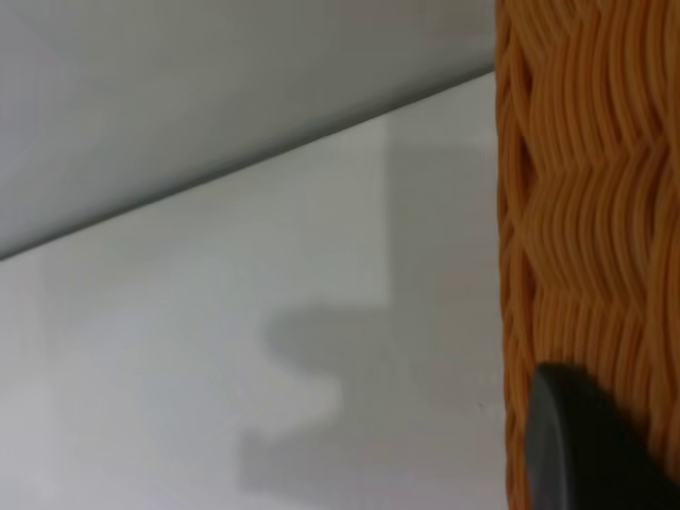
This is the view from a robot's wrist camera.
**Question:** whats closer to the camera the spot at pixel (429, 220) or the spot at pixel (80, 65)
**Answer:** the spot at pixel (80, 65)

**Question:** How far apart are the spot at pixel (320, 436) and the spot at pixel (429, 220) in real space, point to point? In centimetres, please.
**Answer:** approximately 12.4cm

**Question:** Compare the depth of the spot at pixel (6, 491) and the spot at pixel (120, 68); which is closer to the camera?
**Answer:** the spot at pixel (120, 68)

